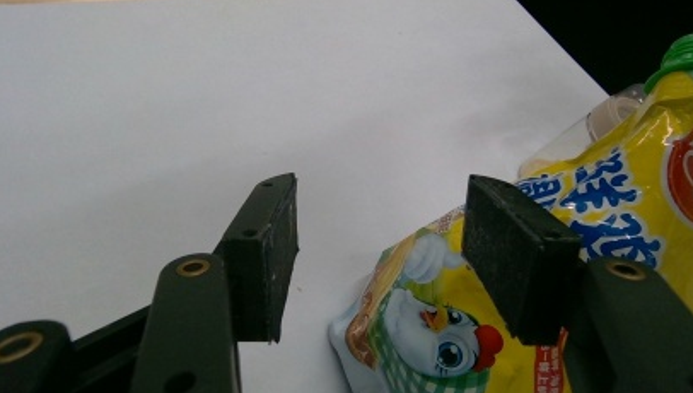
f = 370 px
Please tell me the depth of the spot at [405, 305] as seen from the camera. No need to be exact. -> roughly 0.16 m
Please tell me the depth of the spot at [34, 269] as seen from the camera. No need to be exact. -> roughly 0.17 m
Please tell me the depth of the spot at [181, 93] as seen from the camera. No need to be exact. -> roughly 0.25 m
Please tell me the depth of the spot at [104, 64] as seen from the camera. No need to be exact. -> roughly 0.24 m
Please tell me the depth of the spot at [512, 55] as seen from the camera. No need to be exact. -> roughly 0.47 m
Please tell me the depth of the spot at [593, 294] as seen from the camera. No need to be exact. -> roughly 0.07 m
